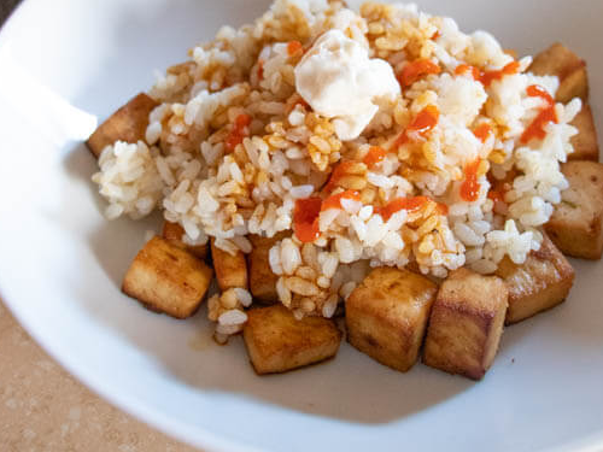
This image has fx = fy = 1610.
the white creamy sauce seen at (344, 82) measured width: 25 mm
the rice mound measured length: 132 mm
straight-line distance the white creamy sauce seen at (344, 82) to the rice mound seen at (361, 185): 28 mm
the golden browned tofu seen at (466, 323) width: 19 mm
the golden browned tofu seen at (466, 323) camera depth: 411 mm
